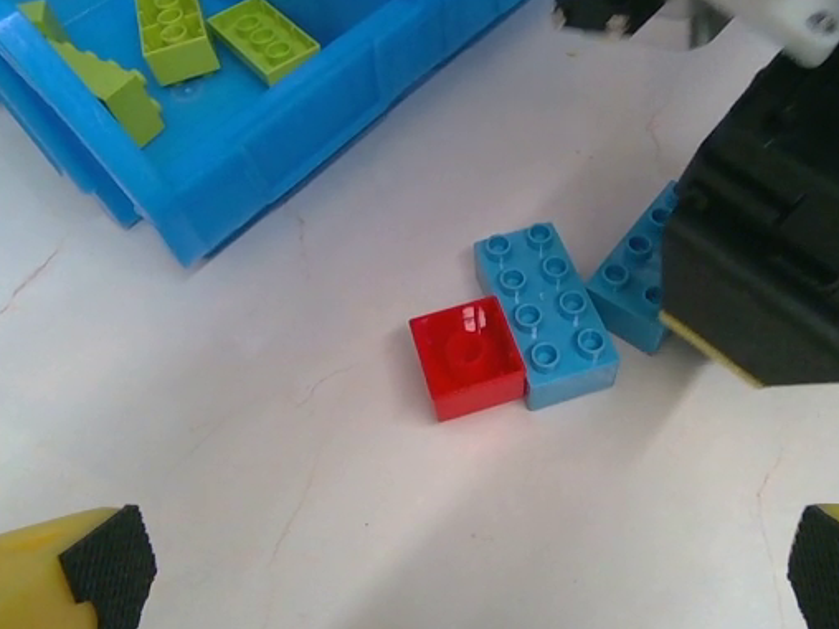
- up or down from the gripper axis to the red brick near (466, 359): Down.
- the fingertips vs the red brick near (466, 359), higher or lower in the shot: Lower.
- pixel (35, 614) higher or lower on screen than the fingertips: Lower.
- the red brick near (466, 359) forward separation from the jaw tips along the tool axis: 11.4 cm.
